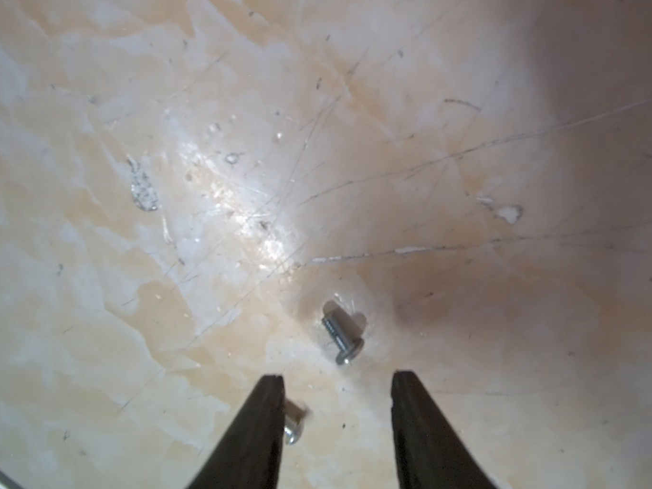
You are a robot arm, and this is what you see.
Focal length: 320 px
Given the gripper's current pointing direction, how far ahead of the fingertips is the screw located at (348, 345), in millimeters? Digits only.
22

